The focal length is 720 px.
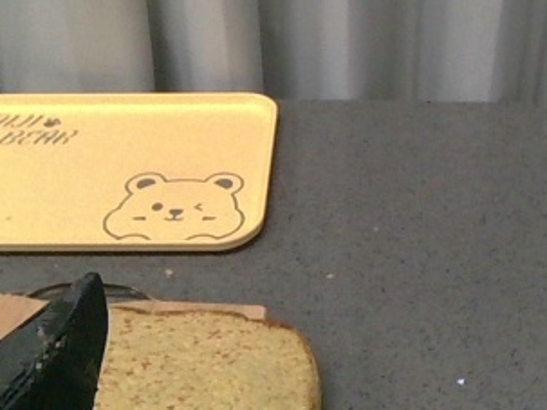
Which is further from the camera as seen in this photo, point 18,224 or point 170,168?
point 170,168

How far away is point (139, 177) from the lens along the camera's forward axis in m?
0.616

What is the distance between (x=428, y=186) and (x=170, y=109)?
0.275 meters

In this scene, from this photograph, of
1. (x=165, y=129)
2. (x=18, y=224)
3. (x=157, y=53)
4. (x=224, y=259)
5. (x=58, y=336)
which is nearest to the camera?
(x=58, y=336)

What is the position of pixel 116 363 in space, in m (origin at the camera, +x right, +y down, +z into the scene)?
(-0.087, 0.088, 0.421)

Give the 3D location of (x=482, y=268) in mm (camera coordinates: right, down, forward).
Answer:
(147, 44, 502)

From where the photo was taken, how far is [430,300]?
48.0 centimetres

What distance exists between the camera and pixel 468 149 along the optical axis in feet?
2.081

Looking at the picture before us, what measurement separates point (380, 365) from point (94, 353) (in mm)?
357

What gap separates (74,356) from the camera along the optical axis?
0.302ft

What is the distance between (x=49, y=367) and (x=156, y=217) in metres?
0.487

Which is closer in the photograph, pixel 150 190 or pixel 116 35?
pixel 150 190

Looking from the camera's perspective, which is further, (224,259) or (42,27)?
(42,27)

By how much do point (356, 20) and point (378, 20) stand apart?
3.1 cm

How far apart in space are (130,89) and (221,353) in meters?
0.398

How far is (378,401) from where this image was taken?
1.367ft

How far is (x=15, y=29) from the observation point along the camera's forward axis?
713 mm

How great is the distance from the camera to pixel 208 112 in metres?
0.708

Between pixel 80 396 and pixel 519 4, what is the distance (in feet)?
2.153

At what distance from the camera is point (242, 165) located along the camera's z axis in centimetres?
62.4

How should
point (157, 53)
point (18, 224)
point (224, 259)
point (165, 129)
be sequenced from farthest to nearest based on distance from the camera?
1. point (157, 53)
2. point (165, 129)
3. point (18, 224)
4. point (224, 259)

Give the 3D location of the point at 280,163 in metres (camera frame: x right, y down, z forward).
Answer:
(0.007, -0.037, 0.631)

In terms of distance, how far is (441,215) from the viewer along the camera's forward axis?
553 mm
